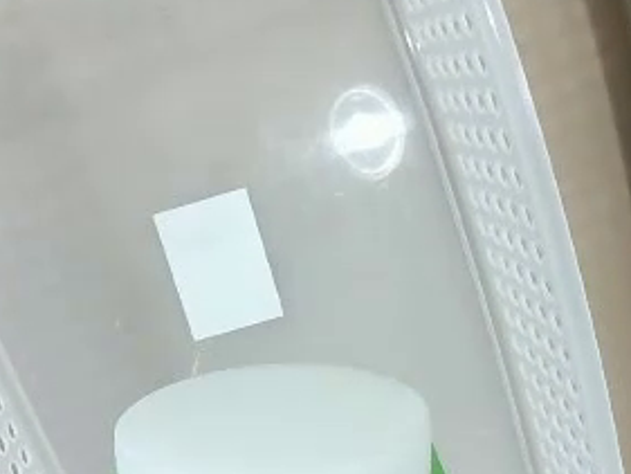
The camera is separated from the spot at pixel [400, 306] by 30.3 cm.
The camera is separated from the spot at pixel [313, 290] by 29.8 cm.
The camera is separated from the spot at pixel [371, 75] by 28.3 cm.
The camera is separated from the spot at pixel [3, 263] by 28.2 cm.
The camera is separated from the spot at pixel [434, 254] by 30.0 cm.
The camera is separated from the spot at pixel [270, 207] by 29.0 cm.
